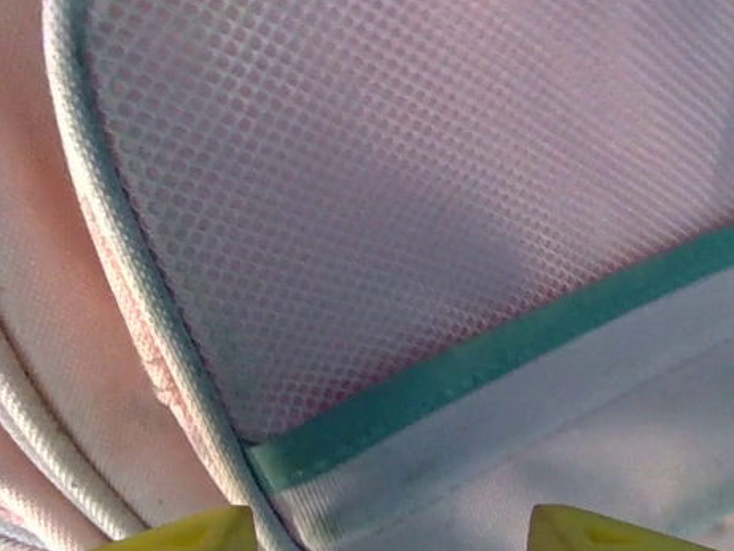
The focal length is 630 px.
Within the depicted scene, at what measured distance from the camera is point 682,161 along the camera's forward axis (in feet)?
0.403

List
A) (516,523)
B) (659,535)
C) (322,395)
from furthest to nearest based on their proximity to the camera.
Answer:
(516,523)
(322,395)
(659,535)

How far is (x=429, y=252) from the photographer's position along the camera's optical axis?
0.340 ft

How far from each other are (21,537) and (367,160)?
94mm

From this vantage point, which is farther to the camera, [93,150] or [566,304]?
[566,304]

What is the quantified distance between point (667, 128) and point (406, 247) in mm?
59

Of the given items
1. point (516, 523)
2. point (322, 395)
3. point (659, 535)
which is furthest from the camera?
point (516, 523)

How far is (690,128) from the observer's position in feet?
0.397

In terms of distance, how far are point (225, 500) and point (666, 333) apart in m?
0.096

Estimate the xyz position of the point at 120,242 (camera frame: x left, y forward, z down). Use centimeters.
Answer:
(3.2, 8.3, -0.4)

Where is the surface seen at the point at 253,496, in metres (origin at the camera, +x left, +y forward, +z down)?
(0.018, 0.099, 0.035)

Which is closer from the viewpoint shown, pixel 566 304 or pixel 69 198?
pixel 69 198

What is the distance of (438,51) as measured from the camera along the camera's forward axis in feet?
0.313

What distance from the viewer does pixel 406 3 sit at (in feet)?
0.300

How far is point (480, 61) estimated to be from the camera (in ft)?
0.323

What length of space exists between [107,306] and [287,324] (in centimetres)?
2.9

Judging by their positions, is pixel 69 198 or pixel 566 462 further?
pixel 566 462

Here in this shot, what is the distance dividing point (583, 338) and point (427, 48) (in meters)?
0.064

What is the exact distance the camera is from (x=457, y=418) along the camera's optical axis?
113 millimetres

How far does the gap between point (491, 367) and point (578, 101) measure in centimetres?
5.0

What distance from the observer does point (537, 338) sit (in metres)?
0.118

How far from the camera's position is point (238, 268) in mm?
91

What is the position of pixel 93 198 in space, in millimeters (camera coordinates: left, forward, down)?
(35, 81, -10)
